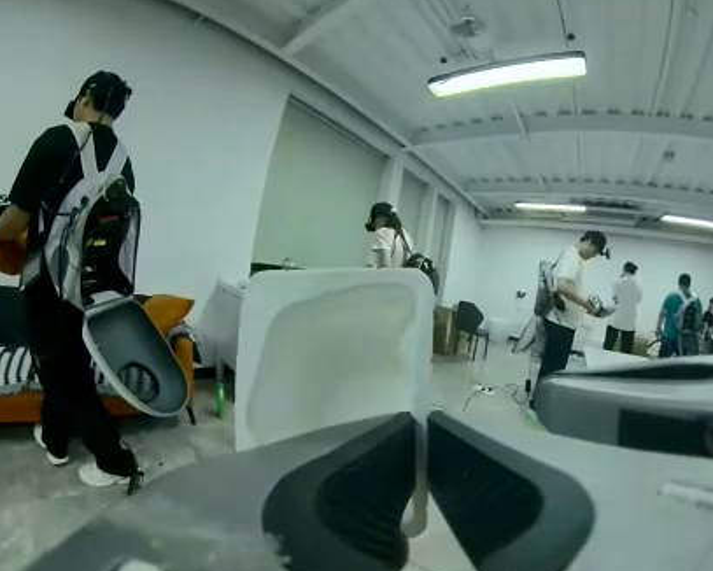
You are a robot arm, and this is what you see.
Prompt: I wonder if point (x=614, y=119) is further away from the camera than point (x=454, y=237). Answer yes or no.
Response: No

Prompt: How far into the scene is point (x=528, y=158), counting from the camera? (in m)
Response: 2.61 m

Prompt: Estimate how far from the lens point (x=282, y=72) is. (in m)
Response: 1.87 m

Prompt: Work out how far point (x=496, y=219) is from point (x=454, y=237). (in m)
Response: 0.95 m

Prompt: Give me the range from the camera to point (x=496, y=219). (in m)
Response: 4.17 m

